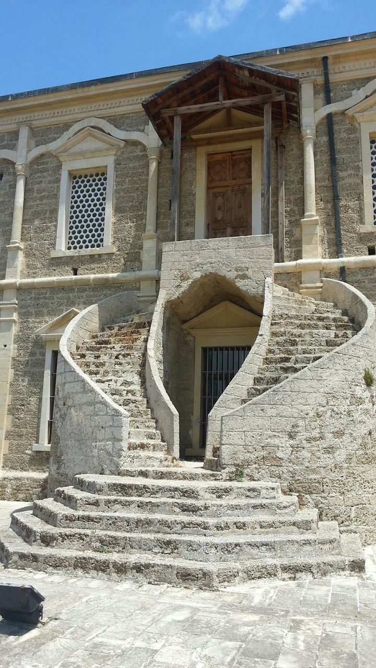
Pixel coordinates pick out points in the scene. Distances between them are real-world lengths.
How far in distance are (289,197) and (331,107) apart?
2.04 meters

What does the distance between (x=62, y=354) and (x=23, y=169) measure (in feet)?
21.6

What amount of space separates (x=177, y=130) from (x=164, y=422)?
5994 mm

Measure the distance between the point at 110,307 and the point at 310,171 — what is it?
16.0ft

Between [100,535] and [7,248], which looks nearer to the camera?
[100,535]

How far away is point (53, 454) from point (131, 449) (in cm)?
173

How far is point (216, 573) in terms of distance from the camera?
16.0 ft

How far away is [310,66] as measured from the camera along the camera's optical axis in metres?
11.7

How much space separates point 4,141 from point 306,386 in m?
10.7

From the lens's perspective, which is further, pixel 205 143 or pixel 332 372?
pixel 205 143

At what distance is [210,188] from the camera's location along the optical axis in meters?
12.2

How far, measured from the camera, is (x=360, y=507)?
7.09 metres

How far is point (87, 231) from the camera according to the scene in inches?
505

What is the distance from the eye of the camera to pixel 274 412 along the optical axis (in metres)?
6.95

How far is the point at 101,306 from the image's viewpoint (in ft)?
36.6

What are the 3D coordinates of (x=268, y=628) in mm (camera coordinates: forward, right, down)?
(3959, 568, 2085)

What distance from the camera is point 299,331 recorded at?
28.1 ft

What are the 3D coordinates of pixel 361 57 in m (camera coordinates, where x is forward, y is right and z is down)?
(11.49, 3.56, -5.70)

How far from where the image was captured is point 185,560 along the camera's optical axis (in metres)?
5.14

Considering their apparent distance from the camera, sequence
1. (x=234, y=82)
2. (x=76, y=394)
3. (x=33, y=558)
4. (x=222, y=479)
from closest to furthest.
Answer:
1. (x=33, y=558)
2. (x=222, y=479)
3. (x=76, y=394)
4. (x=234, y=82)

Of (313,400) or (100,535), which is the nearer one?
(100,535)

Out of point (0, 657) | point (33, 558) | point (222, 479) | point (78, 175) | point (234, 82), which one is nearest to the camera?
point (0, 657)

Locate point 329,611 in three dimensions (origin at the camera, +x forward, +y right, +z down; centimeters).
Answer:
(428, 108, 213)
